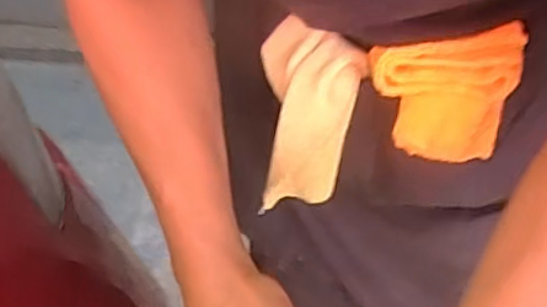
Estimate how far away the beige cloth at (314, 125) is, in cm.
55.0
